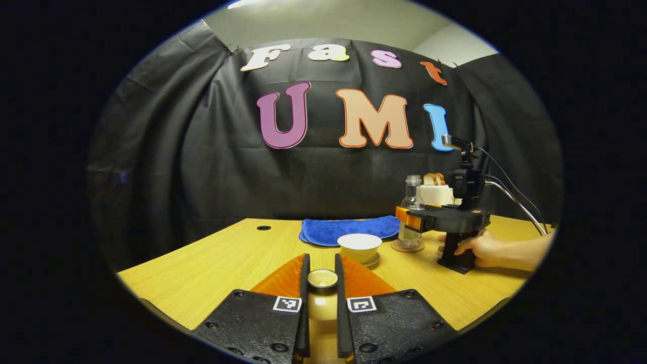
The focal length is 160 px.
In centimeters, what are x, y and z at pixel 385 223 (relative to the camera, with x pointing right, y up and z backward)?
(21.1, -14.4, -49.9)

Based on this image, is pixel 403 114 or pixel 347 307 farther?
pixel 403 114

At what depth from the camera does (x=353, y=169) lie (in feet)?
2.189

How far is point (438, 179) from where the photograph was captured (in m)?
0.514

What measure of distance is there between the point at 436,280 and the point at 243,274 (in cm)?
35.0

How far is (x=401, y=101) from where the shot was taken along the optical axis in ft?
2.103

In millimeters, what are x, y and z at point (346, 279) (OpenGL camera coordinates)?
(18, -78, -99)

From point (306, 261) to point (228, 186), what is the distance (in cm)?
67.5

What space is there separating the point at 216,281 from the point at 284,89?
0.858 m

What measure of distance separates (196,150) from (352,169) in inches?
28.65

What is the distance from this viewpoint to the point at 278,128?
650mm

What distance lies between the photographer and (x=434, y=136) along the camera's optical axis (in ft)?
2.115

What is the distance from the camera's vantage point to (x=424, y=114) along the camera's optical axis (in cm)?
64.1

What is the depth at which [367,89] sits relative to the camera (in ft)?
2.109

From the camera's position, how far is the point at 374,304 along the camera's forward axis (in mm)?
61

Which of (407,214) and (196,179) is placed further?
(196,179)

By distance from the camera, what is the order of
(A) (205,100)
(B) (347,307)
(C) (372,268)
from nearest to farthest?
(B) (347,307) → (C) (372,268) → (A) (205,100)

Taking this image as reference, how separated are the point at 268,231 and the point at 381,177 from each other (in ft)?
1.699

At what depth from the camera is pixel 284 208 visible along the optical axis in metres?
0.688

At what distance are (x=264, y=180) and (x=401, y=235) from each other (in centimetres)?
58.0

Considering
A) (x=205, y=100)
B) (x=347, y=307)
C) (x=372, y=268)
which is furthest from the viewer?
(x=205, y=100)

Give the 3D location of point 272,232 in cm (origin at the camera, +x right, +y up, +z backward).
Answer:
(-17.3, -18.1, -51.6)
